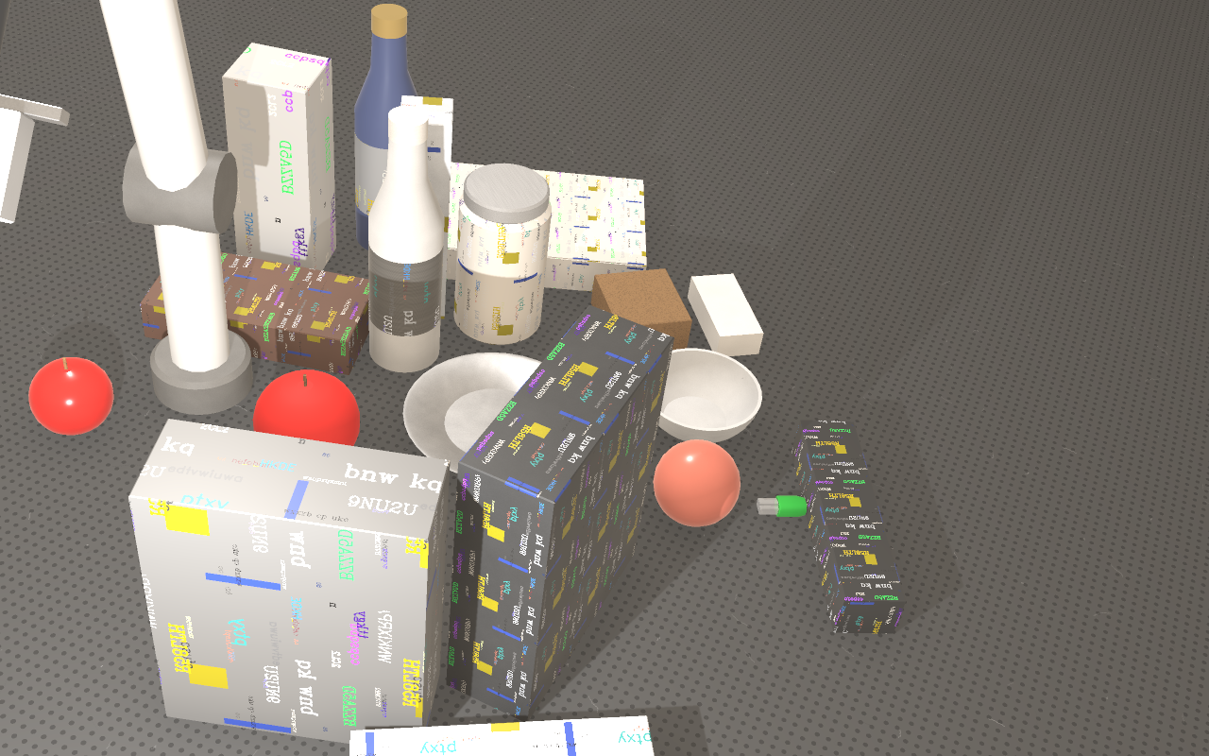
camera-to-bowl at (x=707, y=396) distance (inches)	45.9
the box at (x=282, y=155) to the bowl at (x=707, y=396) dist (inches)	16.2
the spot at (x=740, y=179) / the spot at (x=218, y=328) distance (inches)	24.0
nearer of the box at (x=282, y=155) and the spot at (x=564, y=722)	spot at (x=564, y=722)
